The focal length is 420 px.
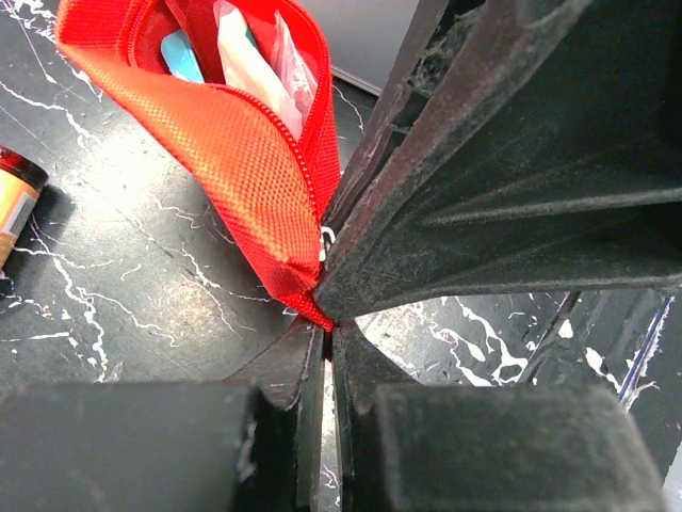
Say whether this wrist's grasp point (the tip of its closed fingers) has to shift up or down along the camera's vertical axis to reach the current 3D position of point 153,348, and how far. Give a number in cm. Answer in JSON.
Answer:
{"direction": "down", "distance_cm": 3.1}

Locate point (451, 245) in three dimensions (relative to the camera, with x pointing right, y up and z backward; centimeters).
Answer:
(2.5, 0.3, -8.9)

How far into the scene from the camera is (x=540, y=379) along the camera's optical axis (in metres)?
0.284

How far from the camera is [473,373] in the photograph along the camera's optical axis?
272 mm

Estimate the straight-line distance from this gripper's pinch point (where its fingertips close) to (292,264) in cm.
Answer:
5.9

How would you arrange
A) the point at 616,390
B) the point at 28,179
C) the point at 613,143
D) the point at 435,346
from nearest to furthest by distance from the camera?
the point at 613,143
the point at 28,179
the point at 435,346
the point at 616,390

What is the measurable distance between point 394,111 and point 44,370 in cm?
23.2

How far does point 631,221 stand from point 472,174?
3.9cm

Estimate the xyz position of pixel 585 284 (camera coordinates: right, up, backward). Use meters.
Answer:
(0.052, -0.005, -0.085)

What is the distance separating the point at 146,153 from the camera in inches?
10.05

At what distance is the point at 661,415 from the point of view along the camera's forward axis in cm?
29.6

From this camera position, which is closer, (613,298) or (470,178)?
(470,178)

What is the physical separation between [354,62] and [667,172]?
0.241 meters

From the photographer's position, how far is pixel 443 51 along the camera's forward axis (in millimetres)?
75

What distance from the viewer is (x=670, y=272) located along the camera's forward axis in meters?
0.080

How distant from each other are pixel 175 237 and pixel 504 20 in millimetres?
227

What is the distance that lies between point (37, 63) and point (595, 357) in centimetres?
41.7

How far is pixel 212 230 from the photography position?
25.4 cm

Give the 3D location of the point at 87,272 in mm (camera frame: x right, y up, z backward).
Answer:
(-139, -8, -234)

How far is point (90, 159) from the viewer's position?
0.247 m

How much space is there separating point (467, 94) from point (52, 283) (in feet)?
0.806

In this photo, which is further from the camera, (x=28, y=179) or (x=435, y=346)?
(x=435, y=346)

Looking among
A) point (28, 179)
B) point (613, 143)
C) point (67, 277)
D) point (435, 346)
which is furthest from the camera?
point (435, 346)

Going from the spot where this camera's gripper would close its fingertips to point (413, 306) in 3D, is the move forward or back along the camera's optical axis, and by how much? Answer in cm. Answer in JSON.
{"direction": "forward", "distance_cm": 12.4}

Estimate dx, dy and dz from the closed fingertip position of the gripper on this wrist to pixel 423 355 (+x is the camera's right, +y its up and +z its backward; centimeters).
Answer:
(6.0, -4.3, -11.8)

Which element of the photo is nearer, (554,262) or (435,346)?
(554,262)

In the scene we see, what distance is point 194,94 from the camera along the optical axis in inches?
3.89
